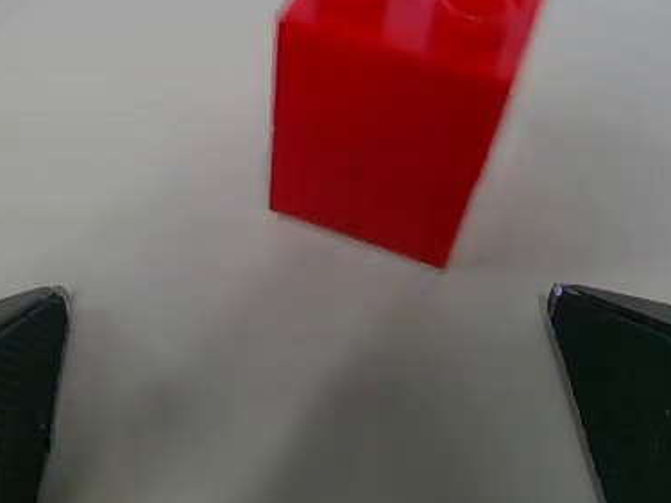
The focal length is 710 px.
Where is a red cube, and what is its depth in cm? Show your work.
Position in the image: (405, 31)
Endpoints: (277, 28), (504, 107)
Apparent size = √((504 − 277)² + (107 − 28)²) = 240 px
Real size ≈ 3.0 cm
Depth = focal length × real size ÷ apparent size = 710 × 3.0 ÷ 240 = 8.9 cm
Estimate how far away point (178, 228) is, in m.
0.117
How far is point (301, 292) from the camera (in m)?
0.110
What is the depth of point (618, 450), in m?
0.082
